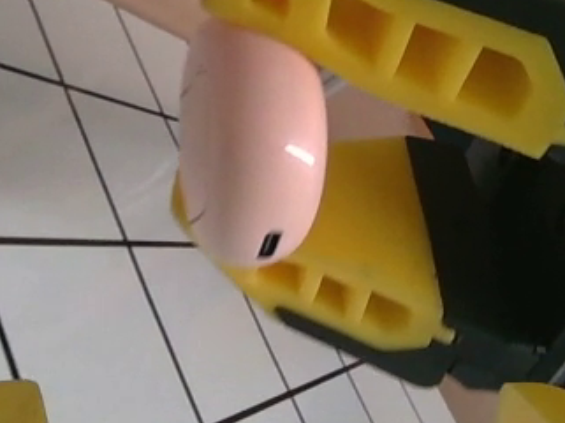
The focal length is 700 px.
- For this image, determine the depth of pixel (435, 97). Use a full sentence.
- The z-distance from the camera to pixel (435, 97) is 11.2 cm.
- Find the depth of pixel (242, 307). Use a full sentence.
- Along the camera's viewing axis, pixel (242, 307) is 42.8 cm out.
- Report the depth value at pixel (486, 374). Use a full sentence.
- The depth of pixel (486, 374) is 14.9 cm.
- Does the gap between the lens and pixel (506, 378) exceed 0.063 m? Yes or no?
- yes
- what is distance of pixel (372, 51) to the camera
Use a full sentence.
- From the lens, pixel (372, 51) is about 11.3 cm away.
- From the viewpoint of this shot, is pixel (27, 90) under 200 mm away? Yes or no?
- no
